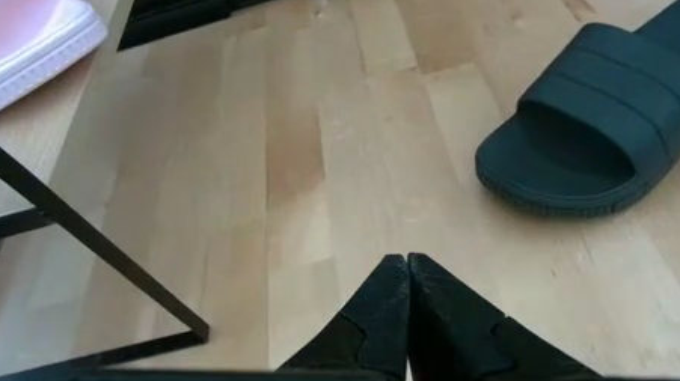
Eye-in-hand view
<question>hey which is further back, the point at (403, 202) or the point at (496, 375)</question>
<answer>point at (403, 202)</answer>
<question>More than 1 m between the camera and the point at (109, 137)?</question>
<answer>nope</answer>
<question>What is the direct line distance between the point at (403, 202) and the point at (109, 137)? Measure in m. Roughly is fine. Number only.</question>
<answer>0.31</answer>
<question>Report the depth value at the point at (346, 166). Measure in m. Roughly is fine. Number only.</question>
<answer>0.37</answer>
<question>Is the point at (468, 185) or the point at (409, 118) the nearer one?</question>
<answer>point at (468, 185)</answer>
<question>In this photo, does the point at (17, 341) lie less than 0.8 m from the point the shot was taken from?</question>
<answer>yep</answer>
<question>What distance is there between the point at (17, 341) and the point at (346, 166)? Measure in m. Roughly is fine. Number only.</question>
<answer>0.26</answer>
